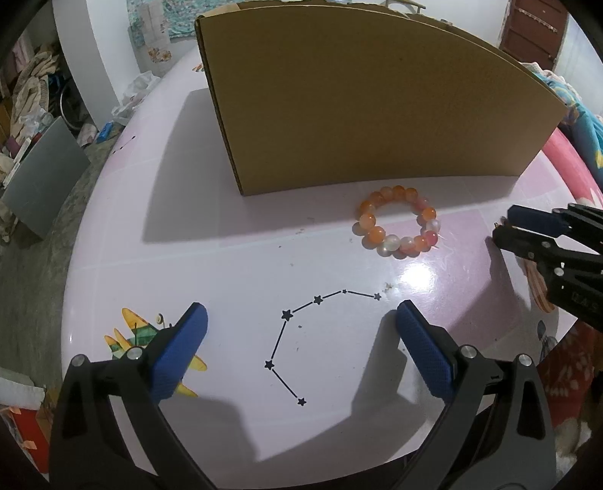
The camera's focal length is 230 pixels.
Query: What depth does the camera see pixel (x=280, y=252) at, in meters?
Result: 0.131 meters or so.
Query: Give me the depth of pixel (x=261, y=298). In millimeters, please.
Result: Roughly 118 millimeters from the viewpoint.
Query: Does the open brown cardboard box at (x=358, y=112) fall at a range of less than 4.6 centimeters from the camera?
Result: No
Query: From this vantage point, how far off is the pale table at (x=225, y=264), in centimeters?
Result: Roughly 12.7 centimeters from the viewpoint.
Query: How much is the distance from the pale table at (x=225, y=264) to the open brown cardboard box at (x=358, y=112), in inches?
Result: Roughly 4.3 inches.
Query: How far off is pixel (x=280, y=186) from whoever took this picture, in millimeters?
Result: 146 millimeters from the camera.
